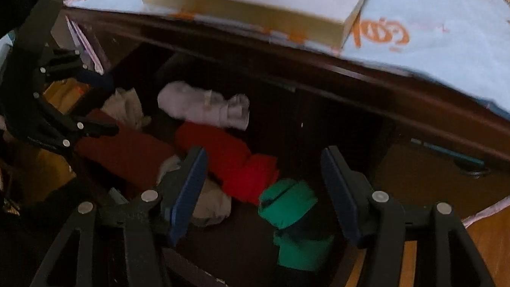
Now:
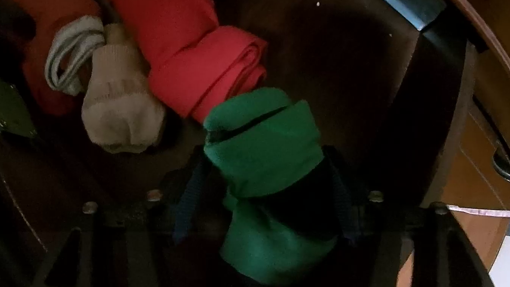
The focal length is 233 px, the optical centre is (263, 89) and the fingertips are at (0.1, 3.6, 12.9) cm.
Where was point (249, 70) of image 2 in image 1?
[273, 172]
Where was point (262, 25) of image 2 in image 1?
[272, 148]
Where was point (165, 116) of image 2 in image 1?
[231, 201]
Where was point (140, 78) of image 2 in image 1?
[215, 183]
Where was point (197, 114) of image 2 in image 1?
[251, 196]
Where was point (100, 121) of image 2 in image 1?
[198, 206]
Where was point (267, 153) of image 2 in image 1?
[287, 204]
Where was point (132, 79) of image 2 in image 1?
[212, 183]
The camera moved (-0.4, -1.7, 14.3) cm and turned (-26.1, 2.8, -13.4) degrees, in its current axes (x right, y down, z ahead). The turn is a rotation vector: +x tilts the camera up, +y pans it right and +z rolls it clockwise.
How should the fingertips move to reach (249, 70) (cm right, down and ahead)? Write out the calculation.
Same point in image 1: (273, 172)
Lens distortion: small
Corrected for the turn = (273, 172) rotated by (26.1, -2.8, 13.4) degrees = (255, 62)
Parallax in y = 62 - 70 = -8 px, too small to triangulate
Depth by eye ~ 12.4 cm
Right of the camera = (x - centre x) * depth / focal length = (249 - 263) * 12.4 / 233 = -0.7 cm
Down from the camera = (y - centre y) * depth / focal length = (70 - 89) * 12.4 / 233 = -1.0 cm
Offset = (right, down, depth) - fingertips = (-0.7, -1.0, 12.4) - (0.1, 3.6, 12.9) = (-0.8, -4.6, -0.5) cm
Would closing now pinch that exact spot? no
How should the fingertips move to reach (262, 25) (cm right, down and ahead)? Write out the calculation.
Same point in image 1: (272, 148)
Lens distortion: too large to triangulate
Depth by eye ~ 17.4 cm
Right of the camera ~ -0.1 cm
Down from the camera ~ -5.0 cm
Offset = (right, down, depth) - fingertips = (-0.1, -5.0, 17.4) - (0.1, 3.6, 12.9) = (-0.2, -8.6, 4.5) cm
Would closing now pinch that exact spot? no
